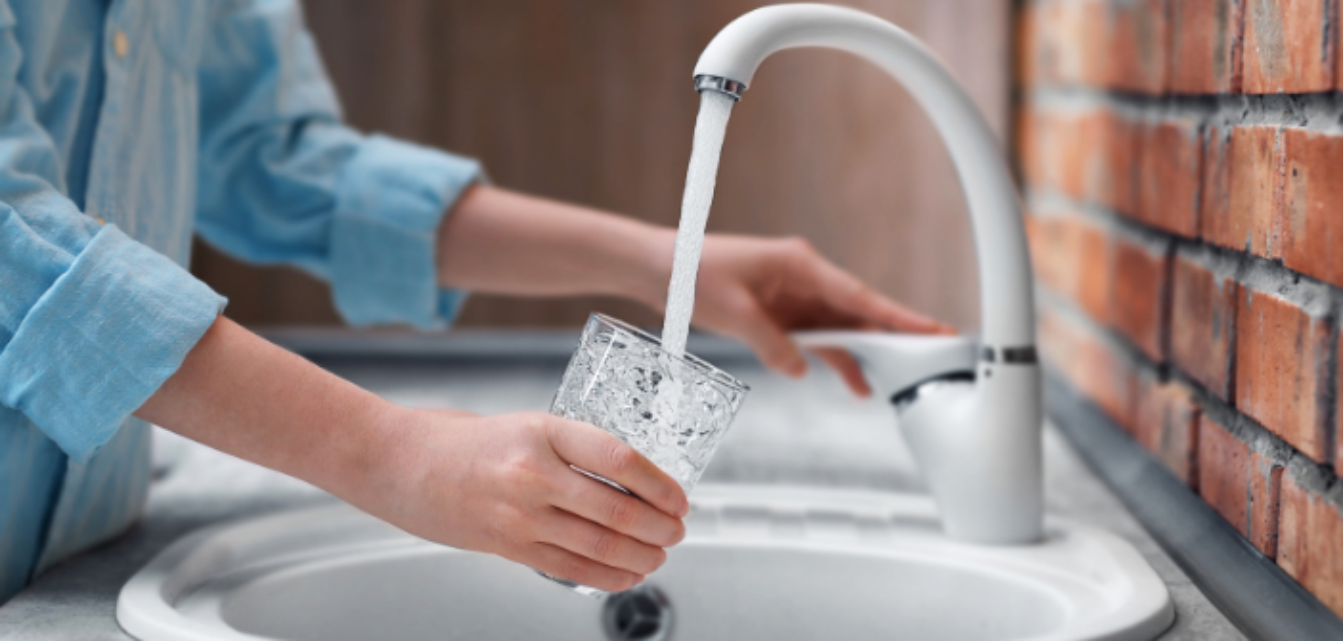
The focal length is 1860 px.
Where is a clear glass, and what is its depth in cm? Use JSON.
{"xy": [647, 400], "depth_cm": 85.6}
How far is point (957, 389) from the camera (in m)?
1.062
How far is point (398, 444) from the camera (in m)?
0.886
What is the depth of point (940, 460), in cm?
105.7
